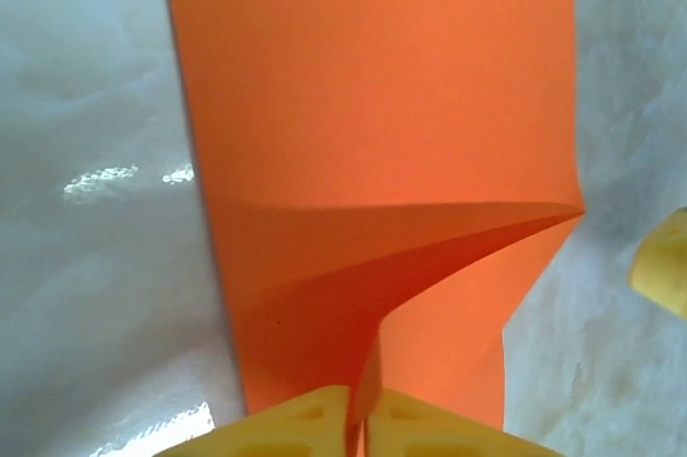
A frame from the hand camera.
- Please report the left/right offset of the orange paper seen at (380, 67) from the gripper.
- Right: 0.6 cm.
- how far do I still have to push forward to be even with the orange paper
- Approx. 6.7 cm.
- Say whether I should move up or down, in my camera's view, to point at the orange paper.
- Up.
